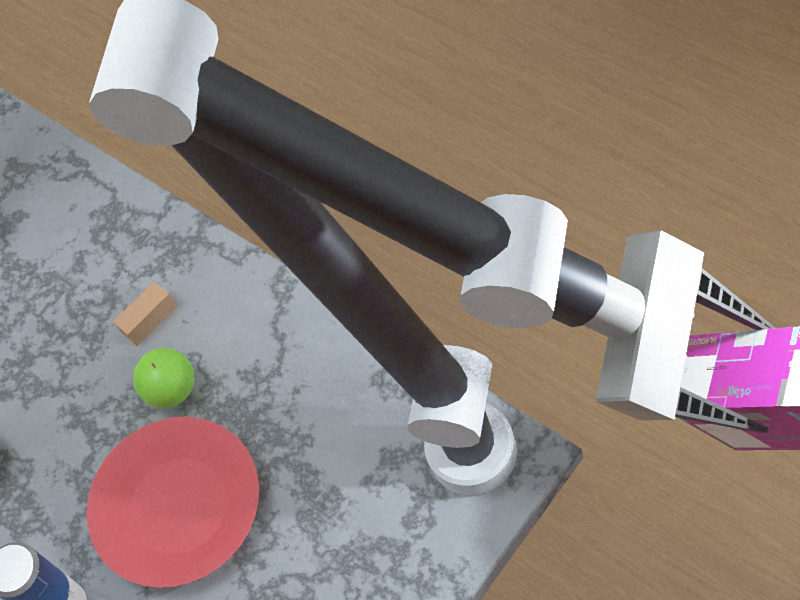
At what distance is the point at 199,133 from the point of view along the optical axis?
1.024 meters

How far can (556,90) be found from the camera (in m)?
2.811

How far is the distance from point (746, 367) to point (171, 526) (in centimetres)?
62.4

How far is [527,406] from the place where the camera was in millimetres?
2547

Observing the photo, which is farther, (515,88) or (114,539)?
(515,88)

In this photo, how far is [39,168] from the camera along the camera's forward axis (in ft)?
5.999

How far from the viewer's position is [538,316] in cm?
111.4

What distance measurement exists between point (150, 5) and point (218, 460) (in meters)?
0.700

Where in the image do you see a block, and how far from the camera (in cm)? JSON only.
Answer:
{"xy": [145, 313], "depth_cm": 167.7}

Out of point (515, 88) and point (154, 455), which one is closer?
point (154, 455)

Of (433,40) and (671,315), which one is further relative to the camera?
(433,40)

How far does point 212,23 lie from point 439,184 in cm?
19.0

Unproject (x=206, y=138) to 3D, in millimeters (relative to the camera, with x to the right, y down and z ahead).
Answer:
(-127, -106, 1029)

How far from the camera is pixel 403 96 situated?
2867 millimetres

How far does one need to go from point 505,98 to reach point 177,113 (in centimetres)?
187.8

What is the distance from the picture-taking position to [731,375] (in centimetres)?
128.6

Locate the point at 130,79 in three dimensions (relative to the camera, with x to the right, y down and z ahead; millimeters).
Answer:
(-168, -137, 978)

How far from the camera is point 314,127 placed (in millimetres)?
1039
